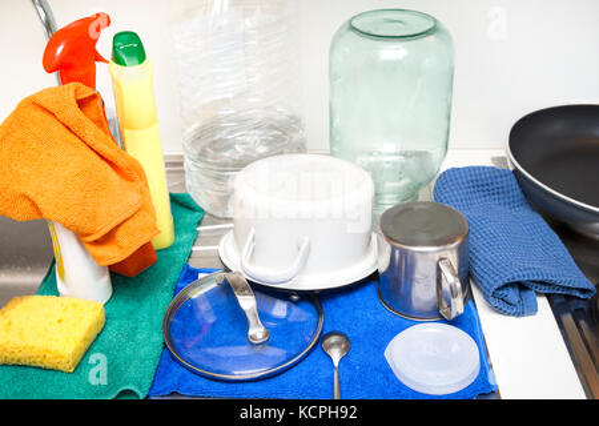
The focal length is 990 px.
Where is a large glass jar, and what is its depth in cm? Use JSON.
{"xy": [393, 100], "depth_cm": 123.3}
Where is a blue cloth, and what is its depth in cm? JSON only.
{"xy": [320, 368], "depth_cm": 98.0}
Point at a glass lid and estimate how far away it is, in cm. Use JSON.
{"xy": [240, 328], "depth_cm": 101.9}
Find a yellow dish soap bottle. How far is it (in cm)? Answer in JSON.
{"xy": [140, 124], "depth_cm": 107.4}
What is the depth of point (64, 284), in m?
1.05
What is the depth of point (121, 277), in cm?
109.7
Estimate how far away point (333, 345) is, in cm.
100.0
